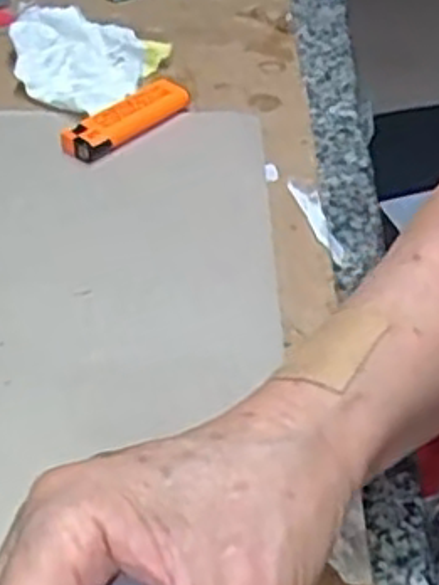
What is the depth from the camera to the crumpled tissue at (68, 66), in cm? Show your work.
Edge pixels: (13, 60), (145, 60)
Physical span across the line of sight ≈ 8.1 cm
Apparent span = 145 - 13 = 132 px
Focal length ≈ 950 px
Depth = focal length · physical span / apparent span = 950 · 8.1 / 132 = 58.3 cm
